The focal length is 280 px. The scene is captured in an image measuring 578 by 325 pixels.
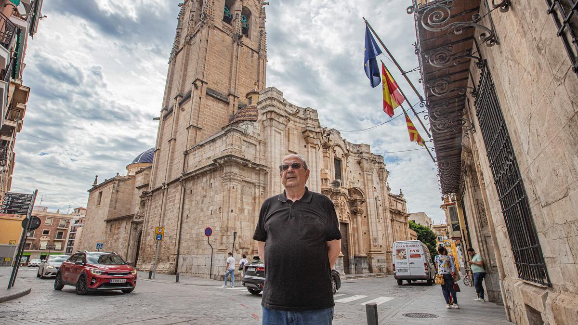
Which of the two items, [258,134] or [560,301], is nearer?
[560,301]

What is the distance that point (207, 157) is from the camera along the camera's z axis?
742 inches

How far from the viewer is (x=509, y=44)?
3230mm

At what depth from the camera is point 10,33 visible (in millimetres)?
10227

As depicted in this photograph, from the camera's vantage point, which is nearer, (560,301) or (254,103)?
(560,301)

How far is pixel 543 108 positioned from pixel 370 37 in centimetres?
625

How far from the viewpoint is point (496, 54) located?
12.3 feet

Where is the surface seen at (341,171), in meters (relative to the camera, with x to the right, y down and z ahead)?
(4.93, 0.86, 25.88)

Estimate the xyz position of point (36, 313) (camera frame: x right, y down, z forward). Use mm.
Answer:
(-5247, 3137, 5758)

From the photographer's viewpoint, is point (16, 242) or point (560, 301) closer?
point (560, 301)

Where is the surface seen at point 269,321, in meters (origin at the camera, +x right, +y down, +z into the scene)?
(-0.13, 1.09, 1.90)

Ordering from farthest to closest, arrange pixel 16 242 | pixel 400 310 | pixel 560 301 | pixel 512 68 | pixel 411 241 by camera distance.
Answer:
pixel 16 242 > pixel 411 241 > pixel 400 310 > pixel 512 68 > pixel 560 301

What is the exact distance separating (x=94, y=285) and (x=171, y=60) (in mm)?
25537

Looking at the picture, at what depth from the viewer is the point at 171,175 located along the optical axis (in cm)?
2219

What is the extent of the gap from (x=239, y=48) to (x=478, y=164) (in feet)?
81.1

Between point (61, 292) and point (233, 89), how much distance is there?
19.4 metres

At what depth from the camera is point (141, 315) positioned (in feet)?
18.3

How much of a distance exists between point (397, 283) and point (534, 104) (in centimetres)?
1585

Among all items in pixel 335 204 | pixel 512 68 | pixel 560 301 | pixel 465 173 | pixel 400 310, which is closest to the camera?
pixel 560 301

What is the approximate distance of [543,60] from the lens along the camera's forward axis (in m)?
2.55

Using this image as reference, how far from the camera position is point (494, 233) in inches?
250

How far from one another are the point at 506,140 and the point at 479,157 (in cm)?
270

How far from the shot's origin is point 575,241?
8.09ft
